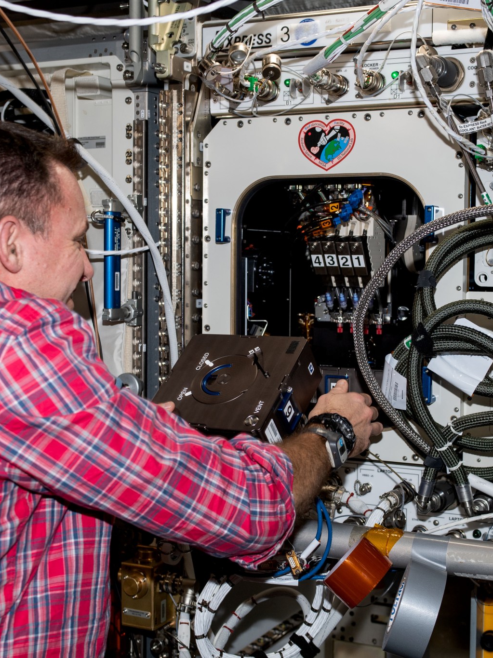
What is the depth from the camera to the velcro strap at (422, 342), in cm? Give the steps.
Edges: (414, 329), (433, 356)
Real size parallel to the image plane ≈ 10.5 cm
Size in pixels = √((433 − 414)² + (356 − 329)²) = 33 px
Focal length ≈ 730 px
Distance = focal length × real size / size in pixels = 730 × 10.5 / 33 = 232.3 cm
